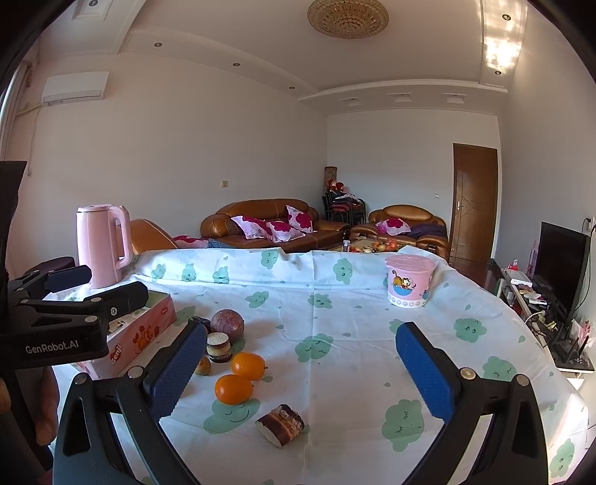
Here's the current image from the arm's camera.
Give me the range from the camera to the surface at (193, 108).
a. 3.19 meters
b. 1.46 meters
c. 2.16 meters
c

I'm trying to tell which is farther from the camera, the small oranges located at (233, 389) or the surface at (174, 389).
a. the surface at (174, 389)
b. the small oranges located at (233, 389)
b

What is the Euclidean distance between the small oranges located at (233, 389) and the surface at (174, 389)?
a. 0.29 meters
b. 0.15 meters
b

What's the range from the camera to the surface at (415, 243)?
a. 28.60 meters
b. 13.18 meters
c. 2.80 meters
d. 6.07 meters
c

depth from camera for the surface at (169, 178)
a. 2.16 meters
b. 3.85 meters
a

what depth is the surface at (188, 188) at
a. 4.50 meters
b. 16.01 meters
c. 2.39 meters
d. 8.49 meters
c

